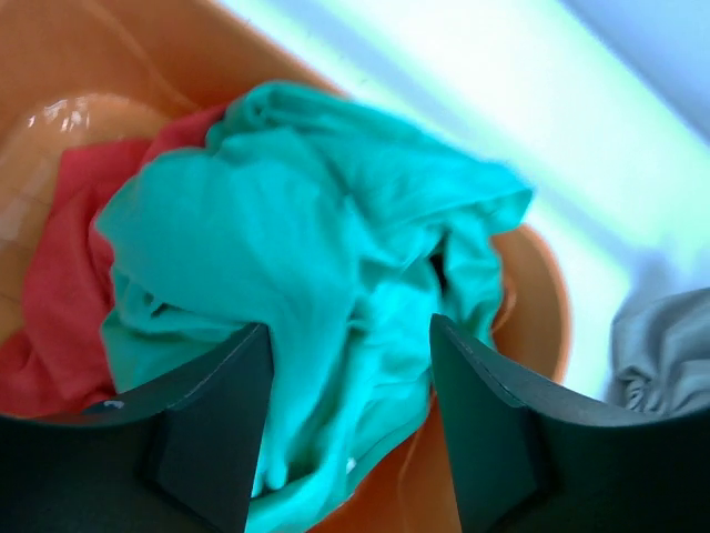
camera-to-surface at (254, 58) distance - 9.1 inches
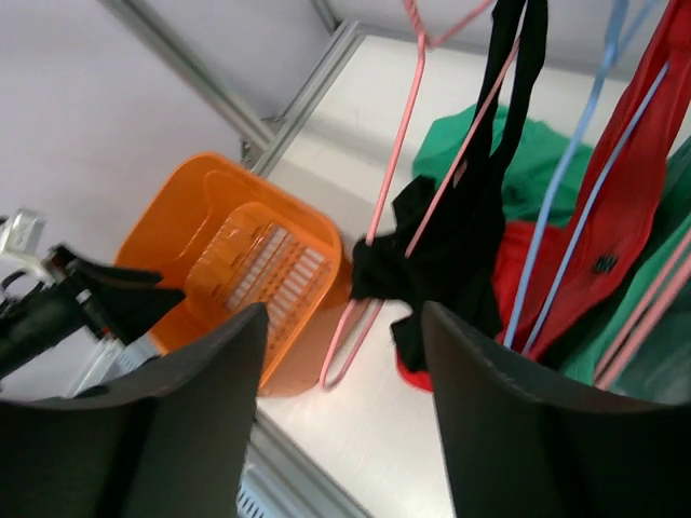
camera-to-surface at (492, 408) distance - 3.2 inches
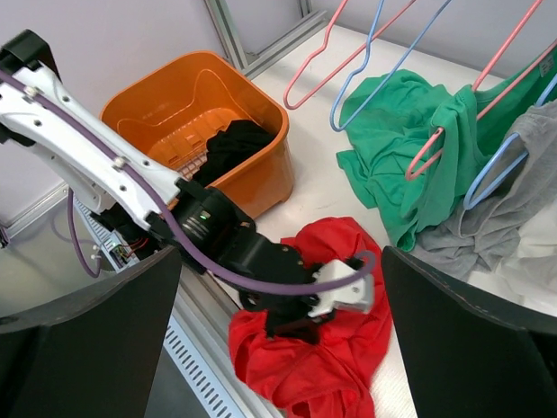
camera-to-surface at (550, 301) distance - 17.9 inches
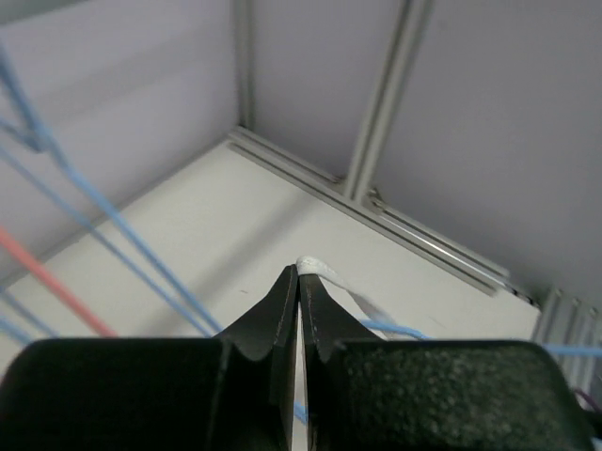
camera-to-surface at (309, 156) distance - 33.0 inches
